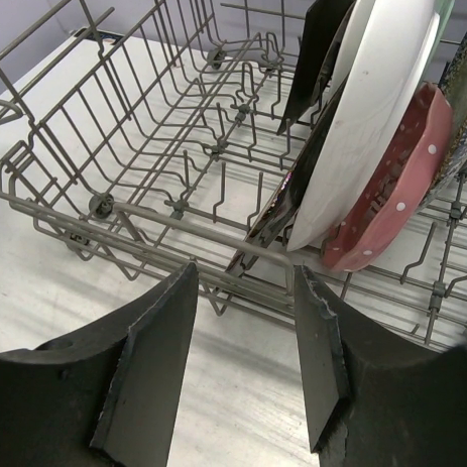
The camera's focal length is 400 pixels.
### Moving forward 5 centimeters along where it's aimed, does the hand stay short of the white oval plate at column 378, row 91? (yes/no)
Yes

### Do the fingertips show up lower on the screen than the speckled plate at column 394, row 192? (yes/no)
Yes

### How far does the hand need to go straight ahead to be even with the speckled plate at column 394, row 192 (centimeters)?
12.1 centimeters

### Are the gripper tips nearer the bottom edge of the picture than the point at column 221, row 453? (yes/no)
No

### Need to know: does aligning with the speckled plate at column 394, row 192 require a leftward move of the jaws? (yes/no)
No

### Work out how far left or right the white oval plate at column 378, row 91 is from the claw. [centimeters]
6.5 centimeters to the right

